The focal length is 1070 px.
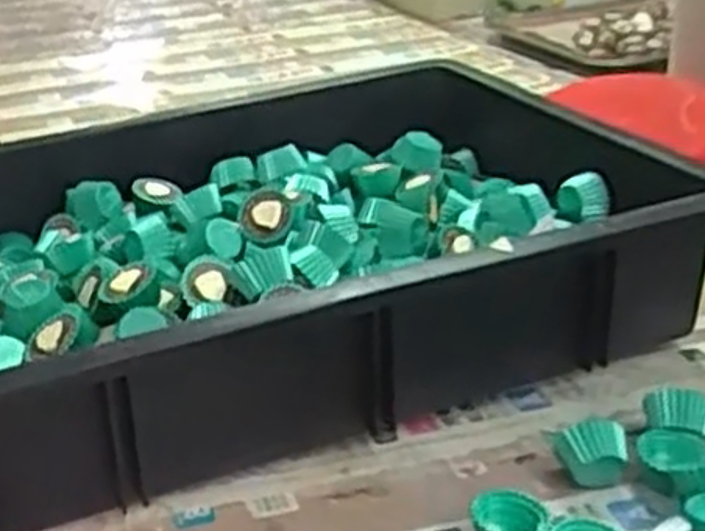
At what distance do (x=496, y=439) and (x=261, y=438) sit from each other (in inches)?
4.64

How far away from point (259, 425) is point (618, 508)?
0.553ft

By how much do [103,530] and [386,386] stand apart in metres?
0.15

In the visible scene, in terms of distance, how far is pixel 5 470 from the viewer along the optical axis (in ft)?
1.45

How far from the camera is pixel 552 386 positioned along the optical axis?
0.59 meters

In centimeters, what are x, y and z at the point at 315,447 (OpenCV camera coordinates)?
(-1.9, 9.1, 54.7)

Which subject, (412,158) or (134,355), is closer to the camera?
(134,355)

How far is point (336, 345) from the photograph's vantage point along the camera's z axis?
0.49 metres

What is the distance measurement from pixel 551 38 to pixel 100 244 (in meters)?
0.77

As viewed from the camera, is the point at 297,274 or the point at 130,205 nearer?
the point at 297,274

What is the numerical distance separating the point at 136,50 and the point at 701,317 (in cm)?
92.8

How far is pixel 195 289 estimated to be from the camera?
0.55 m

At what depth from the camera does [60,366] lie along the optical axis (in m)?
0.43

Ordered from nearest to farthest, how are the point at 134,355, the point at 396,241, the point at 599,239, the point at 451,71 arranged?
the point at 134,355 → the point at 599,239 → the point at 396,241 → the point at 451,71

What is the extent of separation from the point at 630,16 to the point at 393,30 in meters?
0.29

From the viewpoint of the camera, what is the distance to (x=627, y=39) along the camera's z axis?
126.0cm

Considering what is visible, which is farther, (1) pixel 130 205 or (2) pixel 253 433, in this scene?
(1) pixel 130 205

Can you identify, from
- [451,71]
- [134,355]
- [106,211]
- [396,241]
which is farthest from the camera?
[451,71]

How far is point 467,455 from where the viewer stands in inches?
21.33

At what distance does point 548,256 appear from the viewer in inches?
20.50

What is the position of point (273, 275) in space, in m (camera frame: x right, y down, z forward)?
(-0.040, 0.005, 0.544)

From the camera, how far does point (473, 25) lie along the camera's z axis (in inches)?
54.37

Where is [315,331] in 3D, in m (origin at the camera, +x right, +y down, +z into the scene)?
(-0.017, 0.029, 0.479)
